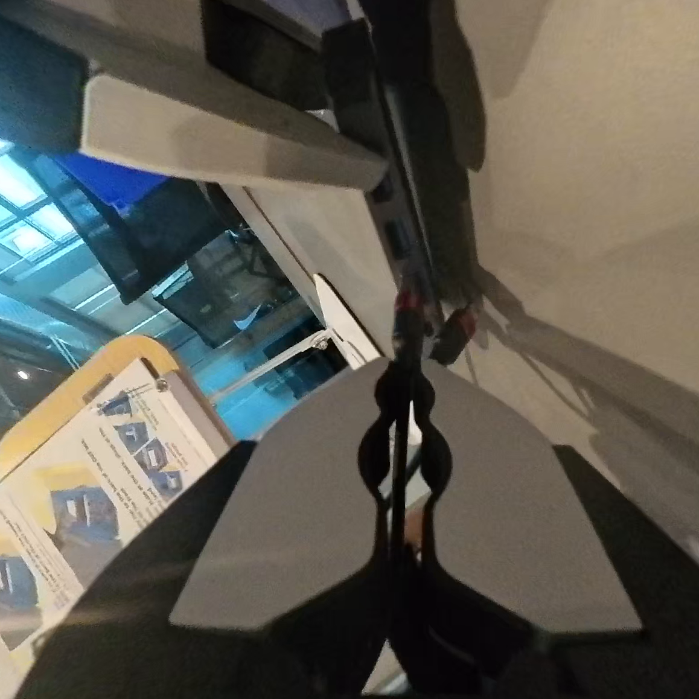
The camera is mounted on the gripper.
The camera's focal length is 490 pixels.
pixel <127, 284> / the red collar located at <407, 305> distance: 1236 mm
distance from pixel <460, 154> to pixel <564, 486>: 84 mm
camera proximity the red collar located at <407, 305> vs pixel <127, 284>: The red collar located at <407, 305>
